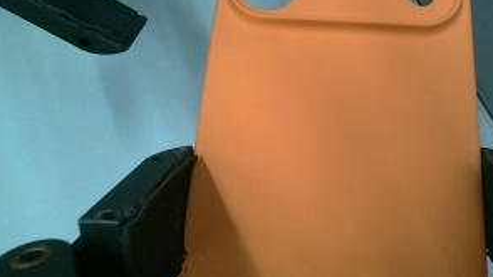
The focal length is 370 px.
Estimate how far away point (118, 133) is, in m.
0.165
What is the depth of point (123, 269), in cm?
6.0
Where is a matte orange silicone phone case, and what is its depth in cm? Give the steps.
Location: (334, 230)
Endpoints: (198, 139), (477, 139)
Size in pixels = 477 - 198 = 279 px
Physical size: about 6.4 cm
Depth = focal length * physical size / size in pixels = 370 * 6.4 / 279 = 8.5 cm
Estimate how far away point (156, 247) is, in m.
0.069
